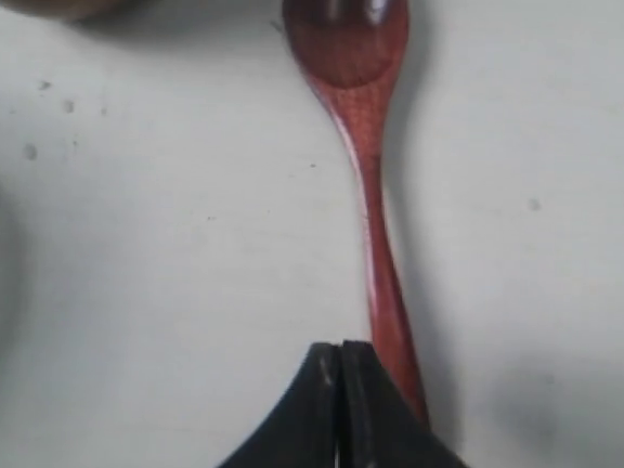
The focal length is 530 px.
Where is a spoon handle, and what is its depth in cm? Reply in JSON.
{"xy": [393, 343], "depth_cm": 16.6}
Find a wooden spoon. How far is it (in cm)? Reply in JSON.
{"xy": [348, 43], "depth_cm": 17.6}
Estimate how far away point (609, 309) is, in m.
0.176
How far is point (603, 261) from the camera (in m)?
0.178
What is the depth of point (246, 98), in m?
0.186
